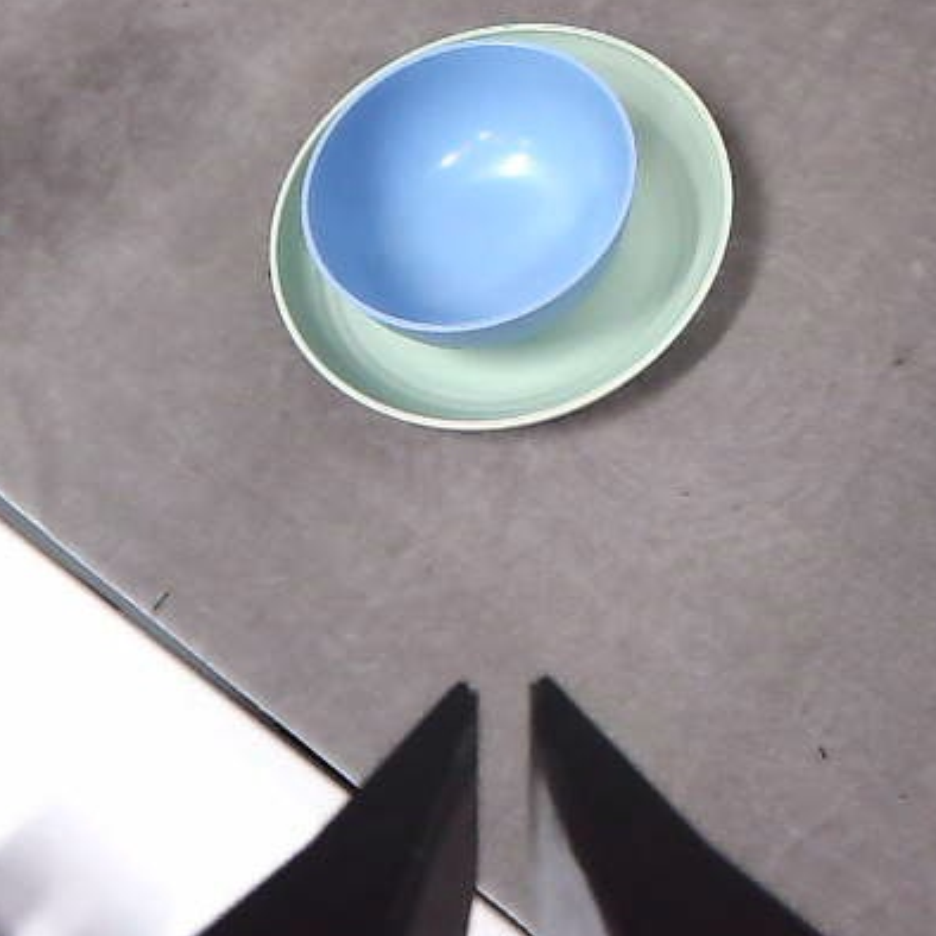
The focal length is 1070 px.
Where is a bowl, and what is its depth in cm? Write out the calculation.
Position in the image: (466, 184)
Edges: (302, 193), (633, 193)
Size in pixels = 633 - 302 = 331 px
Real size ≈ 13.3 cm
Depth = focal length · real size / size in pixels = 1070 · 13.3 / 331 = 43.0 cm
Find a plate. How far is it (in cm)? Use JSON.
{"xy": [663, 250], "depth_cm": 44.9}
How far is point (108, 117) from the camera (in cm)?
54.6
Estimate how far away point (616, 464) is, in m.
0.426
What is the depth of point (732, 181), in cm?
46.3
